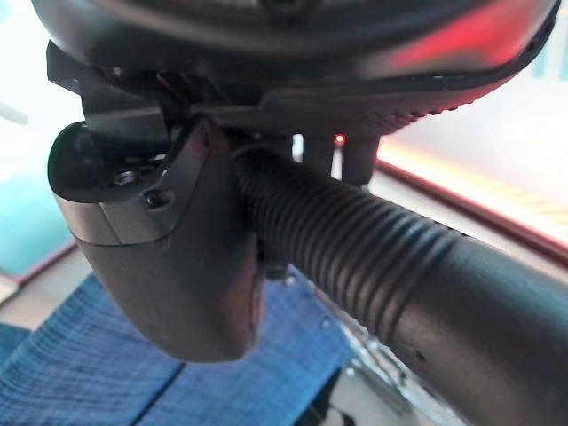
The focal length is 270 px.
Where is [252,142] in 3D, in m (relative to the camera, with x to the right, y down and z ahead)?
(-0.011, -0.028, 0.094)

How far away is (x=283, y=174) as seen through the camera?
0.082m

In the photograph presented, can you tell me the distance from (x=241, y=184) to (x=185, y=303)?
1.56 inches

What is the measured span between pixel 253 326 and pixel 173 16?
0.087 m

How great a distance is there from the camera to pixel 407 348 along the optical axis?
0.055 meters

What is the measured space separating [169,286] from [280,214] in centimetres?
3.4

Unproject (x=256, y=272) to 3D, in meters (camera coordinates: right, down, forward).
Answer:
(-0.009, 0.017, 0.091)

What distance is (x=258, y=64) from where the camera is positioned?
0.163 feet

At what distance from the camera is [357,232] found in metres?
0.062

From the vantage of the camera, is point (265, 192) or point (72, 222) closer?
point (72, 222)

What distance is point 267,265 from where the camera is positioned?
96mm

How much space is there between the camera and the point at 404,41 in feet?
0.152

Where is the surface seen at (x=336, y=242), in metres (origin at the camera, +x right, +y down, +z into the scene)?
(0.013, 0.005, 0.064)

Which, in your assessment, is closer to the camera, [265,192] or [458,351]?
[458,351]

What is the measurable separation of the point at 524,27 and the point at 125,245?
8.8 centimetres

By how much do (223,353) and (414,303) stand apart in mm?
63

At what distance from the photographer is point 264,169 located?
0.281 feet

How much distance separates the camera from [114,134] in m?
0.057

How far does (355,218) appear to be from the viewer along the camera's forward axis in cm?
6.4

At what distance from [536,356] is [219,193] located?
70 millimetres
